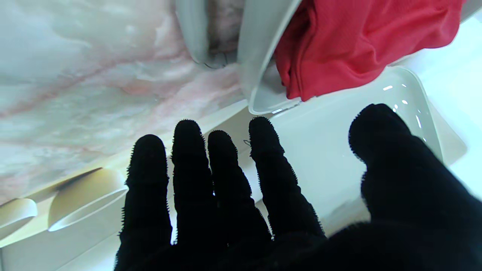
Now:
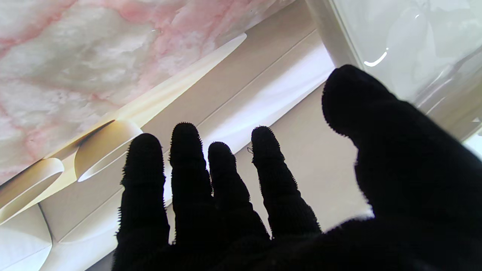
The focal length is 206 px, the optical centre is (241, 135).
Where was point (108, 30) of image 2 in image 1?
[108, 102]
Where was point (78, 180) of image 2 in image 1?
[49, 229]
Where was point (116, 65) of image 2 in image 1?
[112, 126]
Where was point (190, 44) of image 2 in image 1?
[193, 107]
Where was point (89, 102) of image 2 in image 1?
[77, 154]
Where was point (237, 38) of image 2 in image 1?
[241, 101]
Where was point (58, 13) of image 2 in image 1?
[55, 92]
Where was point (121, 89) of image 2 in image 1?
[115, 142]
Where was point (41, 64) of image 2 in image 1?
[29, 129]
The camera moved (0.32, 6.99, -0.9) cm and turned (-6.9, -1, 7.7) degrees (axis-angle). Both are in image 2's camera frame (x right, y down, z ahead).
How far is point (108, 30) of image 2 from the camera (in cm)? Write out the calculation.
Match in image 1: (108, 102)
Lens distortion: small
Without the rotation = (108, 102) rotated by (6.9, 1, -7.7) degrees = (105, 95)
Parallax in y = 95 - 30 = 65 px
Pixels from centre = 95 - 135 = -40 px
Depth = (focal length * move down - pixels from centre * move ahead) / parallax = (206 * 6.99 - (-40) * (-0.9)) / 65 = (1439.94 - 36) / 65 = 1403.94 / 65 = 21.6 cm
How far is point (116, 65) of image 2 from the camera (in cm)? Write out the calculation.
Match in image 1: (112, 126)
Lens distortion: small
Without the rotation = (112, 126) rotated by (6.9, 1, -7.7) degrees = (114, 118)
Parallax in y = 118 - 65 = 53 px
Pixels from centre = 118 - 135 = -17 px
Depth = (focal length * move down - pixels from centre * move ahead) / parallax = (206 * 6.99 - (-17) * (-0.9)) / 53 = (1439.94 - 15.3) / 53 = 1424.64 / 53 = 26.9 cm
